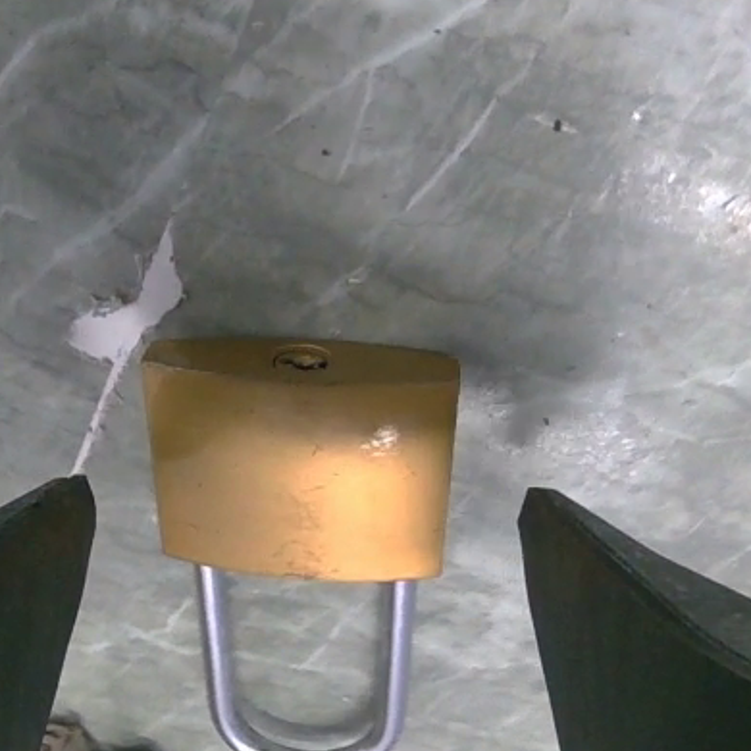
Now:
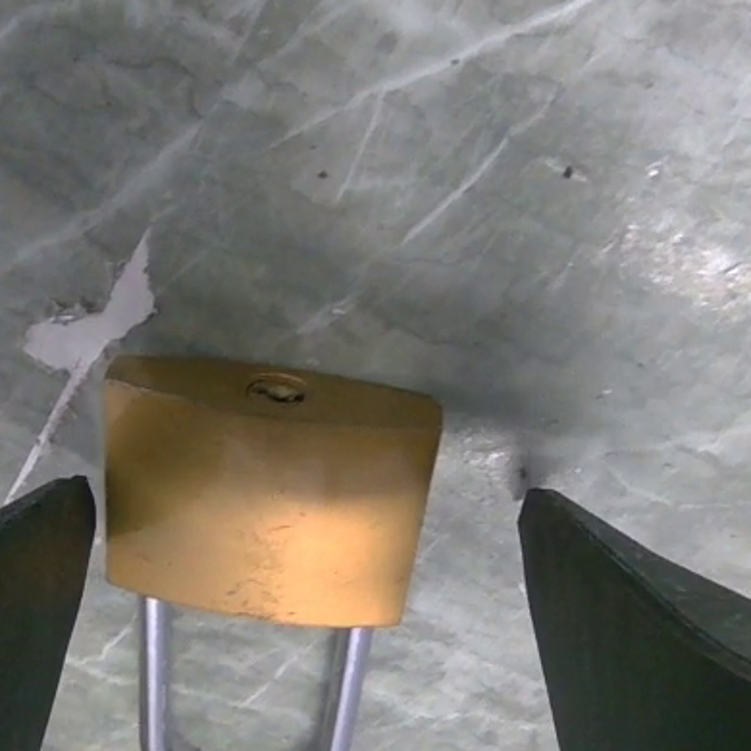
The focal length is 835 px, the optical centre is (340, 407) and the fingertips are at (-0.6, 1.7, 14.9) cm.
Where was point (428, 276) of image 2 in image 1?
[434, 239]
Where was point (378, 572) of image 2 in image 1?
[413, 525]
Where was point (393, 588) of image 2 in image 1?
[430, 539]
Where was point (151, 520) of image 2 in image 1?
[195, 491]
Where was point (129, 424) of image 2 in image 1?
[165, 402]
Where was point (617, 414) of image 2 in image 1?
[633, 356]
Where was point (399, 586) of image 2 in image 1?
[435, 537]
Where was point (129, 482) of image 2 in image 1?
[172, 457]
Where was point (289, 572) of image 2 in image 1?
[329, 531]
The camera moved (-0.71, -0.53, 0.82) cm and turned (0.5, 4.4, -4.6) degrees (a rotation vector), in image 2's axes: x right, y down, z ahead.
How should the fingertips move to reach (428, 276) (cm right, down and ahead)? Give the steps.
In image 1: (434, 239)
Lens distortion: small
With the camera's turn undone = (434, 239) rotated by (-0.5, -4.4, 4.6) degrees = (382, 253)
Parallax in x = 382 − 428 = -46 px
Pixels from centre = 382 − 340 = 42 px
Depth = (focal length × move right − pixels from centre × move ahead) ÷ parallax = (835 × (-0.71) − 42 × 0.82) ÷ (-46) = (-592.85 − 34.44) ÷ (-46) = -627.29 ÷ (-46) = 13.6 cm
Right of the camera = (x − centre x) × depth ÷ focal length = (428 − 340) × 13.6 ÷ 835 = 1.4 cm
Down from the camera = (y − centre y) × depth ÷ focal length = (276 − 407) × 13.6 ÷ 835 = -2.1 cm
From the fingertips = (right, down, depth) − fingertips = (1.4, -2.1, 13.6) − (-0.6, 1.7, 14.9) = (2.0, -3.8, -1.3) cm
Between the fingers? no
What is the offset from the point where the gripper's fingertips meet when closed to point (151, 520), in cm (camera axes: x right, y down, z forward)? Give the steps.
In image 1: (195, 491)
Lens distortion: small
With the camera's turn undone = (195, 491) rotated by (-0.5, -4.4, 4.6) degrees = (121, 485)
Parallax in y = 485 − 520 = -35 px
Pixels from centre = 485 − 407 = 78 px
Depth = (focal length × move down − pixels from centre × move ahead) ÷ parallax = (835 × (-0.53) − 78 × 0.82) ÷ (-35) = (-442.55 − 63.96) ÷ (-35) = -506.51 ÷ (-35) = 14.5 cm
Right of the camera = (x − centre x) × depth ÷ focal length = (151 − 340) × 14.5 ÷ 835 = -3.3 cm
Down from the camera = (y − centre y) × depth ÷ focal length = (520 − 407) × 14.5 ÷ 835 = 2.0 cm
From the fingertips = (right, down, depth) − fingertips = (-3.3, 2.0, 14.5) − (-0.6, 1.7, 14.9) = (-2.7, 0.3, -0.4) cm
Between the fingers? maybe
